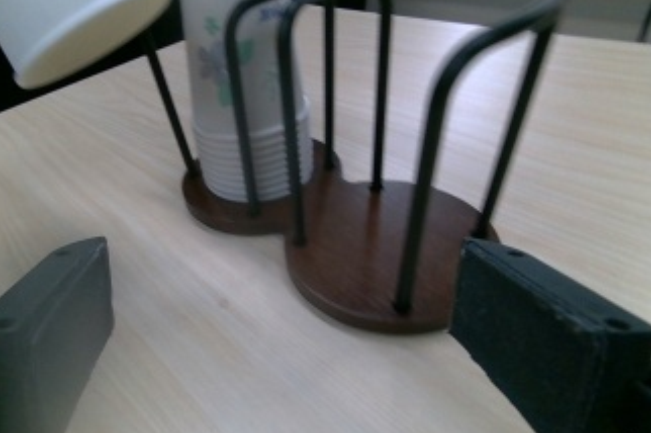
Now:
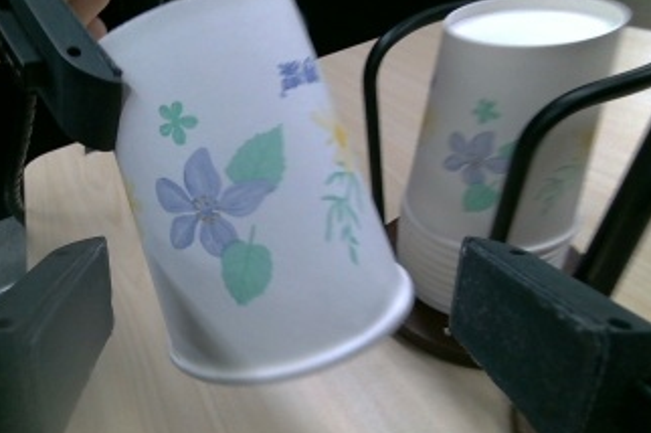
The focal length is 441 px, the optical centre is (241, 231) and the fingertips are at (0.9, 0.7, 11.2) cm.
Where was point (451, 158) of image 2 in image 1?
[204, 68]
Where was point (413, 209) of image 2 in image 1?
[196, 122]
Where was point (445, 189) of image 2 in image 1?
[207, 93]
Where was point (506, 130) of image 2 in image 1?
[223, 37]
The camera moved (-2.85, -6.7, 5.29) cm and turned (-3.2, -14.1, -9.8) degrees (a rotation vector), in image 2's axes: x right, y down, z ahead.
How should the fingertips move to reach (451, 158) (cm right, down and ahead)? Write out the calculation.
Same point in image 1: (204, 68)
Lens distortion: small
With the camera's turn undone = (204, 68) rotated by (3.2, 14.1, 9.8) degrees = (345, 42)
Parallax in y = 42 - 158 = -116 px
Pixels from centre = 42 - 231 = -189 px
Depth = (focal length × move down - pixels from centre × move ahead) / parallax = (441 × (-6.7) - (-189) × 5.29) / (-116) = (-2954.7 - (-999.81)) / (-116) = -1954.89 / (-116) = 16.9 cm
Right of the camera = (x - centre x) × depth / focal length = (451 - 241) × 16.9 / 441 = 8.0 cm
Down from the camera = (y - centre y) × depth / focal length = (158 - 231) × 16.9 / 441 = -2.8 cm
Offset = (right, down, depth) - fingertips = (8.0, -2.8, 16.9) - (0.9, 0.7, 11.2) = (7.1, -3.5, 5.7) cm
Between the fingers? no
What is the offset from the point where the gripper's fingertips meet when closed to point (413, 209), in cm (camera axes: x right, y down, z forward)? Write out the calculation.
Same point in image 1: (196, 122)
Lens distortion: small
With the camera's turn undone = (196, 122) rotated by (3.2, 14.1, 9.8) degrees = (327, 97)
Parallax in y = 97 - 209 = -112 px
Pixels from centre = 97 - 231 = -134 px
Depth = (focal length × move down - pixels from centre × move ahead) / parallax = (441 × (-6.7) - (-134) × 5.29) / (-112) = (-2954.7 - (-708.86)) / (-112) = -2245.84 / (-112) = 20.1 cm
Right of the camera = (x - centre x) × depth / focal length = (413 - 241) × 20.1 / 441 = 7.8 cm
Down from the camera = (y - centre y) × depth / focal length = (209 - 231) × 20.1 / 441 = -1.0 cm
Offset = (right, down, depth) - fingertips = (7.8, -1.0, 20.1) - (0.9, 0.7, 11.2) = (6.9, -1.7, 8.9) cm
Between the fingers? no
